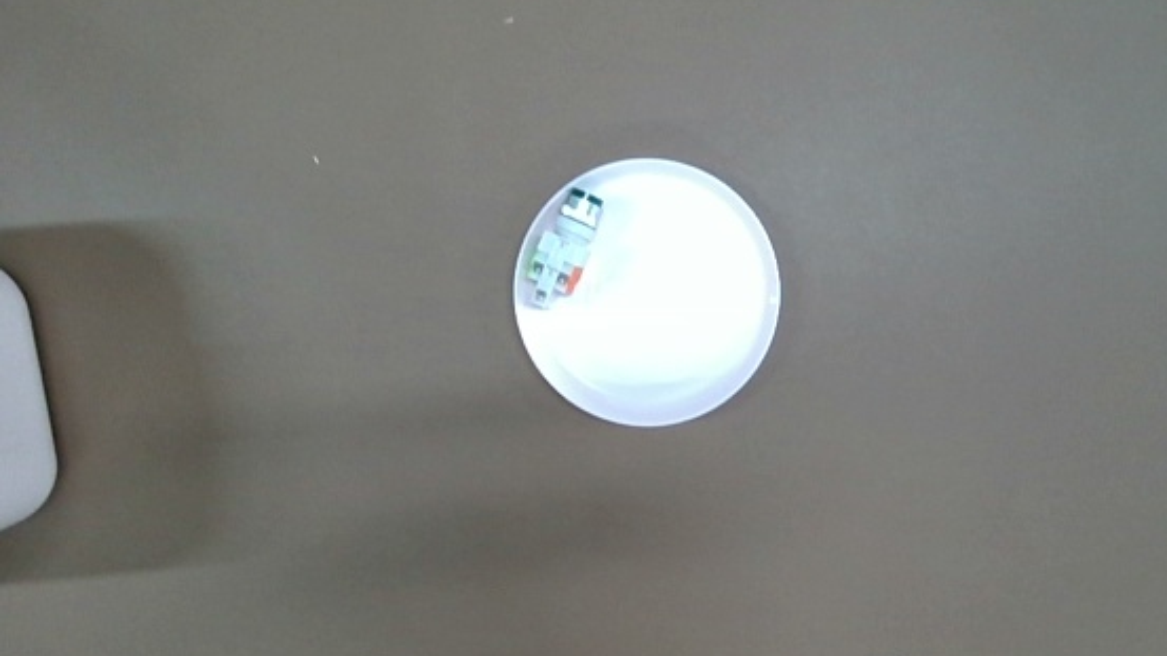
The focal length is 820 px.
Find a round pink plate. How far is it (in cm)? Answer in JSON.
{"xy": [676, 325], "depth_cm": 58.5}
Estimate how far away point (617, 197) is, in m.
0.57
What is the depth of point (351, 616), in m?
0.61
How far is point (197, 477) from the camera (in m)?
0.60
